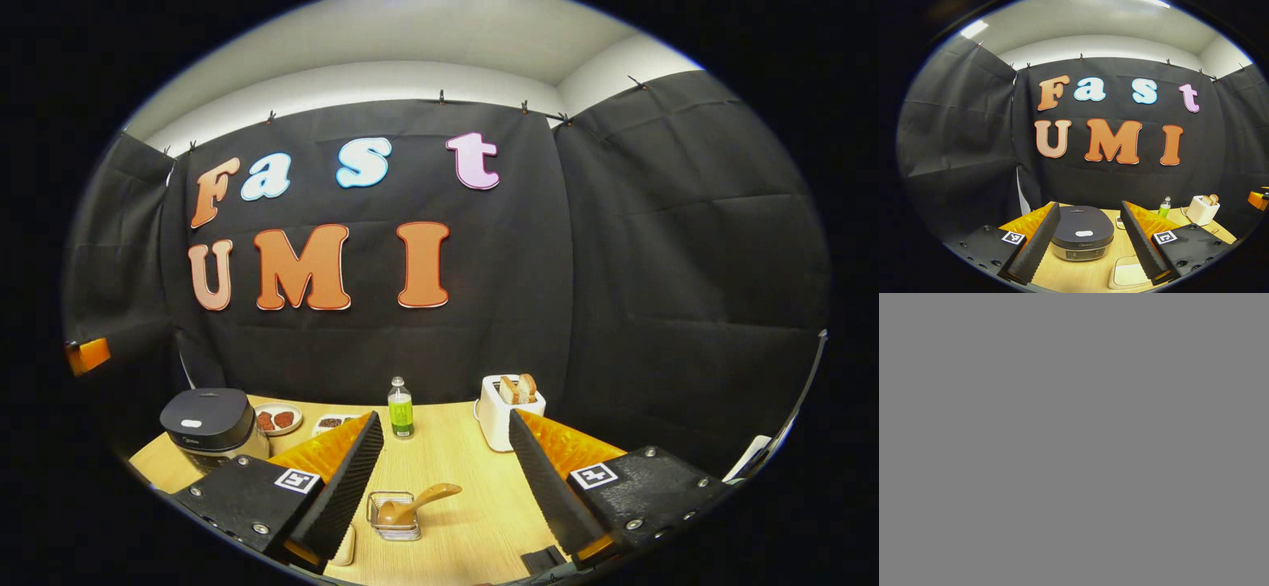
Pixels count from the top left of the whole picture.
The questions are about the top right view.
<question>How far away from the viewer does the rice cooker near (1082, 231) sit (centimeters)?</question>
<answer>It's 31.0 centimeters away.</answer>
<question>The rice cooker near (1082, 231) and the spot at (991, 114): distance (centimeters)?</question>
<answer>It's about 101.3 centimeters.</answer>
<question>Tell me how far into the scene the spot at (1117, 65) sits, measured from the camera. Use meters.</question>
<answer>Looks like 0.787 meters.</answer>
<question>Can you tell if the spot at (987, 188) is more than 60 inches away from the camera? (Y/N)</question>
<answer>N</answer>
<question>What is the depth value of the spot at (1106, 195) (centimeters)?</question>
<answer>That's 83.1 centimeters.</answer>
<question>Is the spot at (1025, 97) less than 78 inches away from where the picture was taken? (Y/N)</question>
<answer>Y</answer>
